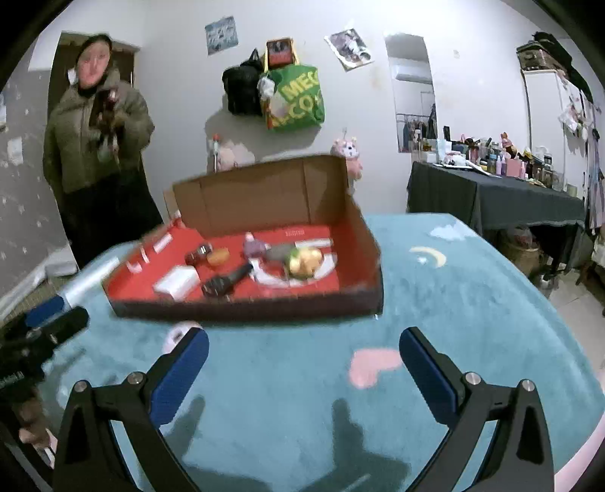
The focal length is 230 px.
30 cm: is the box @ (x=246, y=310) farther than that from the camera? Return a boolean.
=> false
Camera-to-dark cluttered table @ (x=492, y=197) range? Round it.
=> ~68 cm
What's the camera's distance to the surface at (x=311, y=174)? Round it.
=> ~40 cm
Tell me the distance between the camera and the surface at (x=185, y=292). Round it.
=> ~28 cm
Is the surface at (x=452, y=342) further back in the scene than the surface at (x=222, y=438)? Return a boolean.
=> true
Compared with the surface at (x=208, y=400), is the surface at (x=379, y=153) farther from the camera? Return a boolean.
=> true
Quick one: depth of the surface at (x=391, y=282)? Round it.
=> ~27 cm
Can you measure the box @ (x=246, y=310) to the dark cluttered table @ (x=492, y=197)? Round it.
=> ~99 cm
